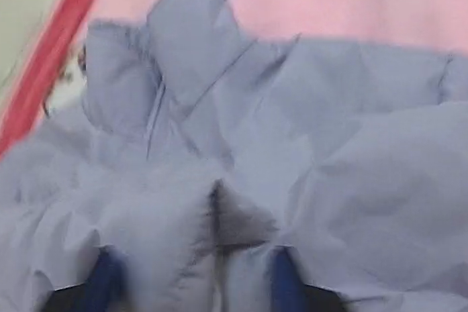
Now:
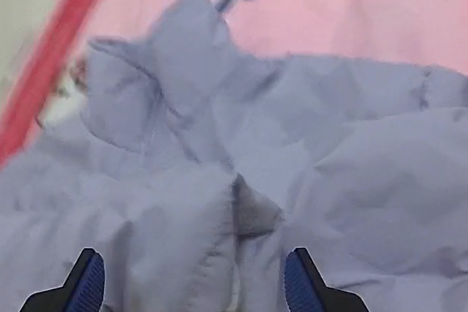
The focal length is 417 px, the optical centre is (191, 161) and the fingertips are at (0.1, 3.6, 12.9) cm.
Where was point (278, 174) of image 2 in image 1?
[280, 173]
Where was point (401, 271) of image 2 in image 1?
[410, 287]
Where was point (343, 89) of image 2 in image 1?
[355, 77]
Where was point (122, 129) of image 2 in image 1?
[121, 118]
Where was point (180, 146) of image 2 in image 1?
[181, 137]
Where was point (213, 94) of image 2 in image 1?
[216, 81]
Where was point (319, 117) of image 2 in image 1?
[329, 107]
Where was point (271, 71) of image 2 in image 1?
[278, 56]
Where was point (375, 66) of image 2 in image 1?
[391, 51]
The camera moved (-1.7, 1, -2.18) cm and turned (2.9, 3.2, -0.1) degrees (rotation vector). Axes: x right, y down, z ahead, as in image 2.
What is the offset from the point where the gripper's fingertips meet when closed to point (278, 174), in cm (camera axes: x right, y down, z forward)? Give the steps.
In image 1: (280, 173)
Lens distortion: small
Corrected for the turn = (280, 173) rotated by (-2.9, -3.2, 0.1) degrees = (256, 194)
Parallax in x = 256 - 278 = -22 px
Pixels from centre = 256 - 191 = 65 px
Depth = (focal length * move right - pixels from centre * move ahead) / parallax = (417 * (-1.7) - 65 * (-2.18)) / (-22) = (-708.9 - (-141.7)) / (-22) = -567.2 / (-22) = 25.8 cm
Right of the camera ≈ 5.5 cm
Down from the camera ≈ 0.9 cm
Offset = (right, down, depth) - fingertips = (5.5, 0.9, 25.8) - (0.1, 3.6, 12.9) = (5.4, -2.7, 12.9) cm
Between the fingers? no
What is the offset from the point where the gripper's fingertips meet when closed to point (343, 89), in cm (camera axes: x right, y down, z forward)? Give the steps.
In image 1: (355, 77)
Lens distortion: too large to triangulate
Estimated depth ≈ 28.1 cm
Right of the camera ≈ 10.9 cm
Down from the camera ≈ -5.1 cm
Offset = (right, down, depth) - fingertips = (10.9, -5.1, 28.1) - (0.1, 3.6, 12.9) = (10.8, -8.7, 15.2) cm
Between the fingers? no
